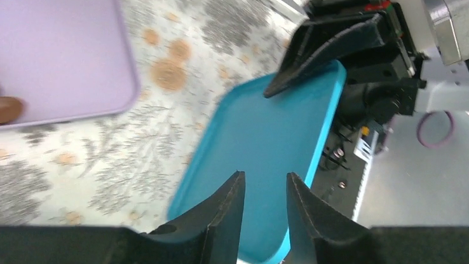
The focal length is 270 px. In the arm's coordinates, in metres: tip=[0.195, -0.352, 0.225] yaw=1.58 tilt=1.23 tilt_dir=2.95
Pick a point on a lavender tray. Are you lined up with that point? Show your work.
Lavender tray: at (67, 63)
Going straight down, the gripper lands at: (179, 203)
Error right in the picture: about -0.139 m
Error up in the picture: about 0.144 m
Picture right, in the arm's axes = (cos(yaw), sin(yaw)) = (cos(1.58), sin(1.58)) = (-0.009, 1.000)
Picture up, in the arm's axes = (-sin(yaw), cos(yaw)) = (-1.000, -0.009)
Move = error right * picture right + error up * picture up = -0.139 * (-0.009, 1.000) + 0.144 * (-1.000, -0.009) = (-0.143, -0.140) m
New position = tip + move = (0.195, -0.352) + (-0.143, -0.140) = (0.052, -0.492) m
Length of the move = sqrt((-0.143)^2 + (-0.140)^2) = 0.200 m
Lined up (within 0.02 m)? 0.200 >= 0.02, so no
